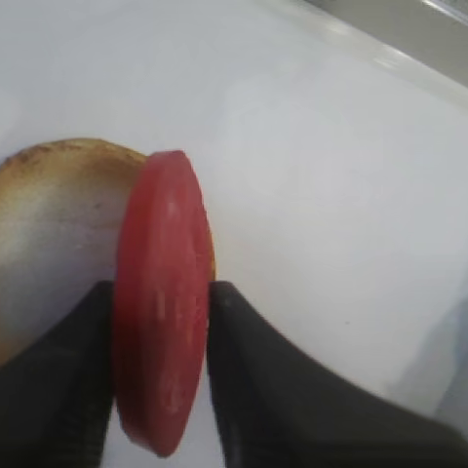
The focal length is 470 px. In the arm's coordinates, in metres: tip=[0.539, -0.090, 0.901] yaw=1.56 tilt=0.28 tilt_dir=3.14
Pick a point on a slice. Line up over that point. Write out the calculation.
Slice: at (35, 241)
Spot straight below the gripper: (165, 316)
Gap right in the image ≈ -0.046 m
Gap up in the image ≈ 0.012 m
Image right, in the arm's axes = (cos(yaw), sin(yaw)) = (cos(1.56), sin(1.56)) = (0.011, 1.000)
Image up, in the arm's axes = (-sin(yaw), cos(yaw)) = (-1.000, 0.011)
Move = gap right · image right + gap up · image up = -0.046 · (0.011, 1.000) + 0.012 · (-1.000, 0.011) = (-0.013, -0.046) m
Goal = tip + move = (0.539, -0.090) + (-0.013, -0.046) = (0.526, -0.136) m
Distance to move = √((-0.013)² + (-0.046)²) = 0.048 m
Lined up before the move (within 0.02 m)? 0.048 ≥ 0.02, so no
